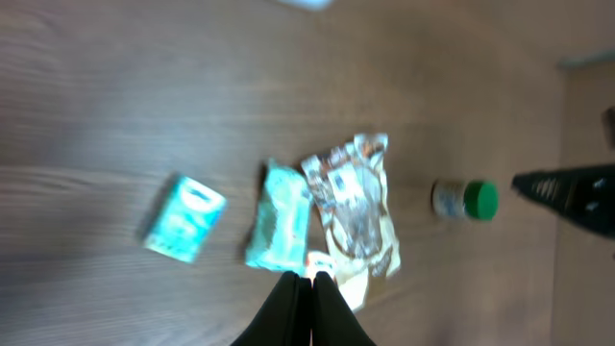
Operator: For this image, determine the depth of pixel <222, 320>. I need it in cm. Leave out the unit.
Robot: 34.7
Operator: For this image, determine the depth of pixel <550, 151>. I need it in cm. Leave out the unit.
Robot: 84.9
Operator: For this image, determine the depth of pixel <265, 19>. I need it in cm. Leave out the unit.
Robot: 36.8
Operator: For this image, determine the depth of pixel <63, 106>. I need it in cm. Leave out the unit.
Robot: 26.4
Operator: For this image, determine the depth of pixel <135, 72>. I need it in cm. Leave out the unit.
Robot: 29.3
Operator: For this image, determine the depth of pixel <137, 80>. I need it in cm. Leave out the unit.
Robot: 29.5
